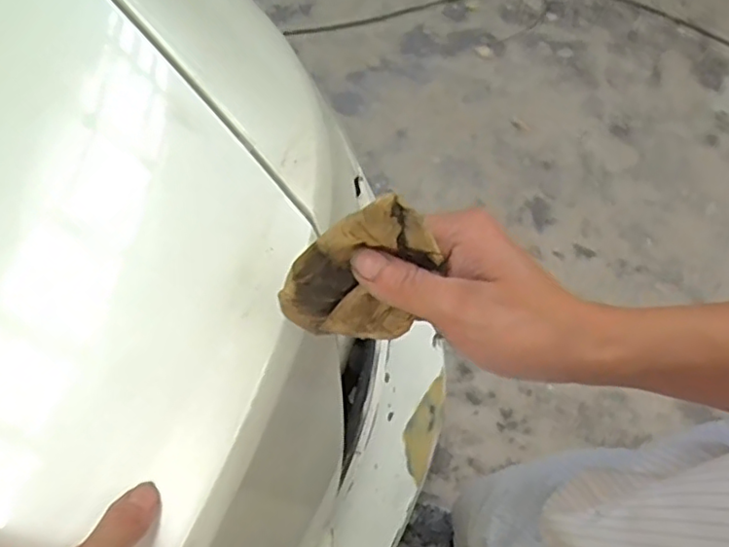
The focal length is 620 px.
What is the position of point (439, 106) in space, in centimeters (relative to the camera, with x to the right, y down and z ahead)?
(18.9, -42.2, 156.3)

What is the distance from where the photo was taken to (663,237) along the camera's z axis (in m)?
1.481

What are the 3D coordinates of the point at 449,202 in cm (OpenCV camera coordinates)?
(21.1, -17.6, 153.8)

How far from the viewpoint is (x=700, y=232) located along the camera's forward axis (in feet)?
4.901

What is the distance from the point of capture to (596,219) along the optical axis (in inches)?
58.33

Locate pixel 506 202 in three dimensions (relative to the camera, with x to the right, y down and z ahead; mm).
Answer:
(356, -177, 1549)

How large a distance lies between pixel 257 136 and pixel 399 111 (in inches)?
45.58

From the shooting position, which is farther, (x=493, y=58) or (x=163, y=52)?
(x=493, y=58)

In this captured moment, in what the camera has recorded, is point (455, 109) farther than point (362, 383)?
Yes

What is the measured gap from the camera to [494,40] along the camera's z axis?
1.643 meters

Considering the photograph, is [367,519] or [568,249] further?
[568,249]

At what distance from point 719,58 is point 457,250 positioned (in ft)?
5.527

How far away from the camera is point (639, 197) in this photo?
1499 millimetres

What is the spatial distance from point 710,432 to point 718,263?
125.7 centimetres

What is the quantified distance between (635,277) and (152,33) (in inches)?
50.59

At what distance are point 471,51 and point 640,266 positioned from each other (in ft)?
2.297

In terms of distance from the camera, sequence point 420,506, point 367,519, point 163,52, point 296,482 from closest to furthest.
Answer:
point 163,52, point 296,482, point 367,519, point 420,506

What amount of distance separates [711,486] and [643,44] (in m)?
1.700

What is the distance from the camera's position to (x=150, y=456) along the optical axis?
37.8cm

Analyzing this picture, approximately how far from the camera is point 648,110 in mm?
1590

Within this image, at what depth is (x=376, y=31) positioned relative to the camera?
1.662 meters

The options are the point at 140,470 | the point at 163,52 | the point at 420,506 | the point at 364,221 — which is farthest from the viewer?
the point at 420,506

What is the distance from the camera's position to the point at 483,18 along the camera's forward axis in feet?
5.439
